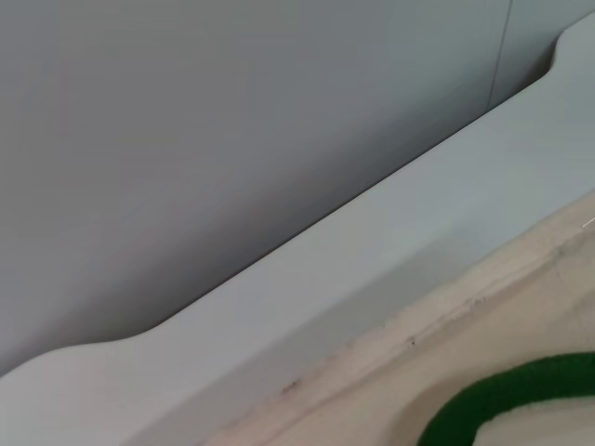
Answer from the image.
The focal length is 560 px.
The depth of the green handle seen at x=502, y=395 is 8.2 inches.
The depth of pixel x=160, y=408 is 10.1 inches.
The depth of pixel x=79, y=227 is 9.8 inches.
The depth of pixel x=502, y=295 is 7.9 inches.
